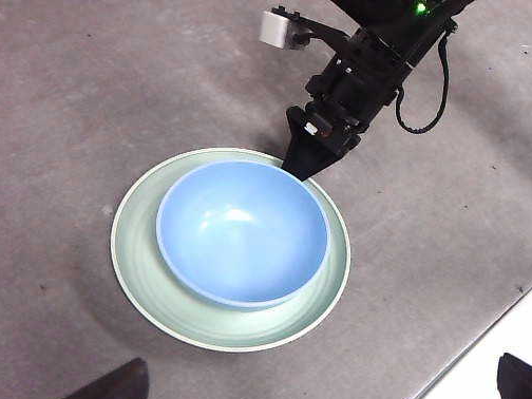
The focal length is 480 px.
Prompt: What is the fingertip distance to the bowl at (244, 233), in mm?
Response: 326 mm away.

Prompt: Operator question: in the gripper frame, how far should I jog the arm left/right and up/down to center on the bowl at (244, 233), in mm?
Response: To center the bowl at (244, 233) on the tool axis, the gripper moves 74 mm left and 65 mm down.

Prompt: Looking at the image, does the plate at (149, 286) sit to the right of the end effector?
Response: Nope

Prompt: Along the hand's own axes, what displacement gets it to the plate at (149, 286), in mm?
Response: You'd move 141 mm left, 88 mm down and 246 mm forward.

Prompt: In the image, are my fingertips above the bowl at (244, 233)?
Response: Nope.

